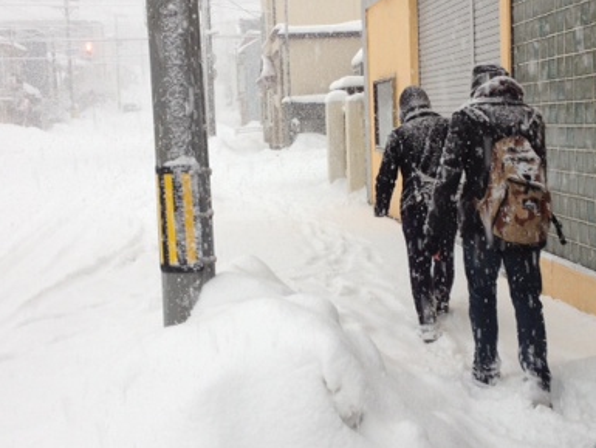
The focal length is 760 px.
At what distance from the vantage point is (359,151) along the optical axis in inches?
573

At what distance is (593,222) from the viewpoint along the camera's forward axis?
583 cm

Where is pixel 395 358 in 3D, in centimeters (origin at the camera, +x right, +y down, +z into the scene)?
(58, 80, 460)

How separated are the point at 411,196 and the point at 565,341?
4.74 ft

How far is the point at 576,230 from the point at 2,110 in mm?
58037

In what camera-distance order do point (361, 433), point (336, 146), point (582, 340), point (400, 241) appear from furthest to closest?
point (336, 146) → point (400, 241) → point (582, 340) → point (361, 433)

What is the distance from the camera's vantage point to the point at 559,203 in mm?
6483

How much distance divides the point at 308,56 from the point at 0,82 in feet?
119

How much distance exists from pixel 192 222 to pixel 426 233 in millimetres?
1672

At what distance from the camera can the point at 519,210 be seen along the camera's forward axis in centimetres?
388

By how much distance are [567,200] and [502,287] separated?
3.26 ft

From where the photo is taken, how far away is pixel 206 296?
3.51m

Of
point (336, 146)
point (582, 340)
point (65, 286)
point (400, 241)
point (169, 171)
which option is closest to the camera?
point (169, 171)

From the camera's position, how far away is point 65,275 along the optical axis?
7551 millimetres

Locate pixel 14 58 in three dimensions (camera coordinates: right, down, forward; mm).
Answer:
(-22575, -13218, 60954)

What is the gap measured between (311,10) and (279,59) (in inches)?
101

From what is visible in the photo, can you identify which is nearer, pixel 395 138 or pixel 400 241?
pixel 395 138

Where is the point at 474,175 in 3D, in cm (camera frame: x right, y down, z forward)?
(94, -26, 405)

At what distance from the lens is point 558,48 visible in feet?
20.6

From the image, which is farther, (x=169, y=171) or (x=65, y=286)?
(x=65, y=286)

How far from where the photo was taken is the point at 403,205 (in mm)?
5537

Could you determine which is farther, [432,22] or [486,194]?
[432,22]

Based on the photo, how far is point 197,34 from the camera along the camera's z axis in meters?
3.45
